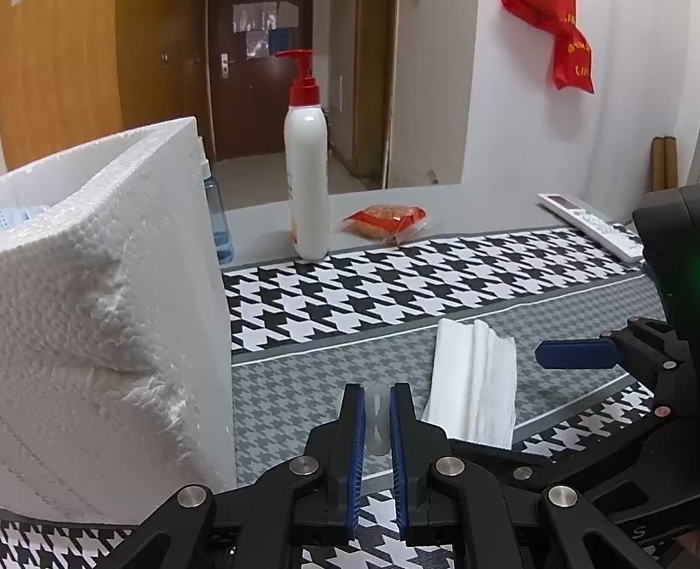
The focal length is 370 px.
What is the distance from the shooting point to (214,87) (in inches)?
120.83

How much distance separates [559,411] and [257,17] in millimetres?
3862

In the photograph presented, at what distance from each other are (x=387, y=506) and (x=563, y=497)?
0.416ft

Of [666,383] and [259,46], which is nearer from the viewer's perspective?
[666,383]

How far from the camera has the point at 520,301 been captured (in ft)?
0.978

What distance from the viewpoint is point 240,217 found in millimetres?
451

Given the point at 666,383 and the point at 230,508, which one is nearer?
the point at 230,508

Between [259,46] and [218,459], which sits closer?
[218,459]

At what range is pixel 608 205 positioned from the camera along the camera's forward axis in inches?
64.58

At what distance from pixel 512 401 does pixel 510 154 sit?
1408mm

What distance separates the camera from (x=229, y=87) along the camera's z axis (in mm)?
3112

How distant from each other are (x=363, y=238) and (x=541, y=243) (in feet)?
0.688

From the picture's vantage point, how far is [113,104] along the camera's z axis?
0.973 meters

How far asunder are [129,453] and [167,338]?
46 millimetres

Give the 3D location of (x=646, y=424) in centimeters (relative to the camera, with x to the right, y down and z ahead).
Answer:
(10.8, 5.1, 9.4)

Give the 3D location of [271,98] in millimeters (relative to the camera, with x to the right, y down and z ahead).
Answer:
(-812, -1872, 3297)

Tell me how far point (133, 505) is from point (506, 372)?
238 millimetres

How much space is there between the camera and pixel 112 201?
0.259 ft

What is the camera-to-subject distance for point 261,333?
273mm

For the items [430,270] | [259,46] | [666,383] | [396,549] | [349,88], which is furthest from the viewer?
[259,46]

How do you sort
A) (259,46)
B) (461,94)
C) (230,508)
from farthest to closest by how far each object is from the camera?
1. (259,46)
2. (461,94)
3. (230,508)

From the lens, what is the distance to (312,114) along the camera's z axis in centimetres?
29.1

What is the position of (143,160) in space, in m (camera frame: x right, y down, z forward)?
(-0.070, -0.042, 0.105)
